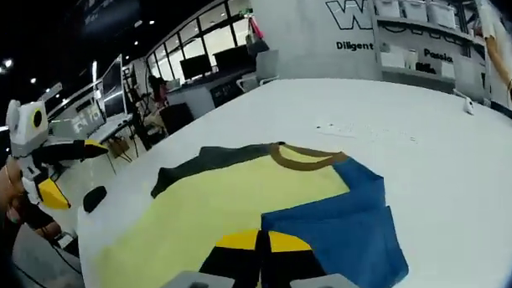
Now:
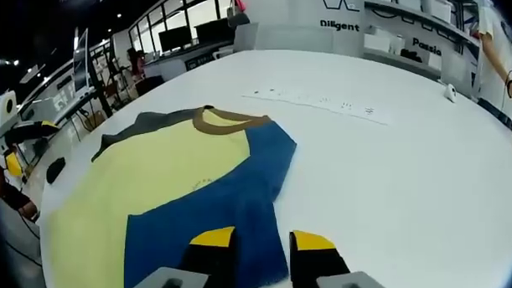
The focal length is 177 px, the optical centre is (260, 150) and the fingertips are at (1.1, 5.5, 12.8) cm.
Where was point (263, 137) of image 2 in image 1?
[352, 173]
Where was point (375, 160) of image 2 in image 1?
[430, 183]
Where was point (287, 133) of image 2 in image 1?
[366, 167]
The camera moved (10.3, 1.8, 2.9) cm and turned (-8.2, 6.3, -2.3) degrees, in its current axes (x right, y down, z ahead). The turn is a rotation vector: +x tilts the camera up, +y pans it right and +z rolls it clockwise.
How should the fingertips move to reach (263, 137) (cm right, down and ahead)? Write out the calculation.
In image 1: (352, 173)
Lens distortion: too large to triangulate
Estimated depth ≈ 22.9 cm
Right of the camera = (x - centre x) * depth / focal length = (263 - 260) * 22.9 / 177 = 0.4 cm
Down from the camera = (y - centre y) * depth / focal length = (137 - 150) * 22.9 / 177 = -1.7 cm
Offset = (right, down, depth) - fingertips = (0.4, -1.7, 22.9) - (1.1, 5.5, 12.8) = (-0.7, -7.2, 10.1) cm
Would closing now pinch that exact spot? no
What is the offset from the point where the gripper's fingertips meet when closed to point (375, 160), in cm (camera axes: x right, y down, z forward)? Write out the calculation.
In image 1: (430, 183)
Lens distortion: too large to triangulate
Estimated depth ≈ 18.2 cm
Right of the camera ≈ 14.1 cm
Down from the camera ≈ 1.2 cm
Offset = (right, down, depth) - fingertips = (14.1, 1.2, 18.2) - (1.1, 5.5, 12.8) = (13.0, -4.3, 5.4) cm
Would closing now pinch that exact spot? no
